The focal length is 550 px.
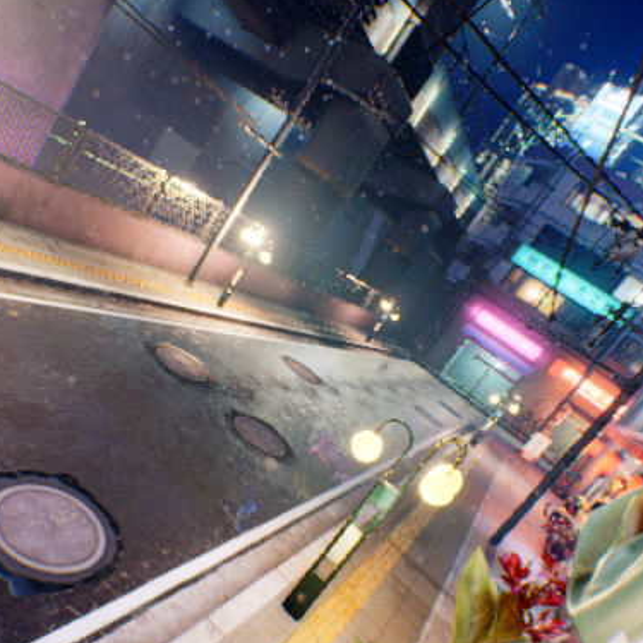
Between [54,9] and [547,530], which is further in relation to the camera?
[547,530]

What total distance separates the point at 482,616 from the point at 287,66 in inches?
879

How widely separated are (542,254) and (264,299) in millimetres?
22382

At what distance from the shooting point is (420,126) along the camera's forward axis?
27302 millimetres

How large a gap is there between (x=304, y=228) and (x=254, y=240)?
826 centimetres

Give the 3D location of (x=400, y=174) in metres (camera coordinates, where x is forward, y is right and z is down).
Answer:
(34.23, 4.61, -8.60)

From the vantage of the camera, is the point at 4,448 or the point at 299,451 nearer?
the point at 4,448

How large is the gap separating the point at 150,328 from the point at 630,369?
1255 inches

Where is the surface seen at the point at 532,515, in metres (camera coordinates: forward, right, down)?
(16.21, 6.25, 5.84)

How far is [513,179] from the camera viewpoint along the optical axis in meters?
39.1

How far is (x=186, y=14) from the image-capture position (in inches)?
941

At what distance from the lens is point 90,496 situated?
17.2ft

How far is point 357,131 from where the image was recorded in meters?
21.5

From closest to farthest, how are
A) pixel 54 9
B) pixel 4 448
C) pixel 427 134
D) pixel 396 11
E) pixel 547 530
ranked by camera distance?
pixel 4 448, pixel 54 9, pixel 547 530, pixel 396 11, pixel 427 134

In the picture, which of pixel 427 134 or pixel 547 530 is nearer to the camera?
pixel 547 530

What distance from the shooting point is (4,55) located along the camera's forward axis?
10266 mm

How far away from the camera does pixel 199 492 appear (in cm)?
654

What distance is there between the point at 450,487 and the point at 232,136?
2931cm

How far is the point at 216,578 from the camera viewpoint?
208 inches

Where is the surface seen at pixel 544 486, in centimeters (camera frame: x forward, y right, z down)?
(1110, 449, 339)

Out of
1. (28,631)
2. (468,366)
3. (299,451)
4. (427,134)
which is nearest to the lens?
(28,631)

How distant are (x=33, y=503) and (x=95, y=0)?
10222mm

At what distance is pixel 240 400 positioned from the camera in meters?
10.3
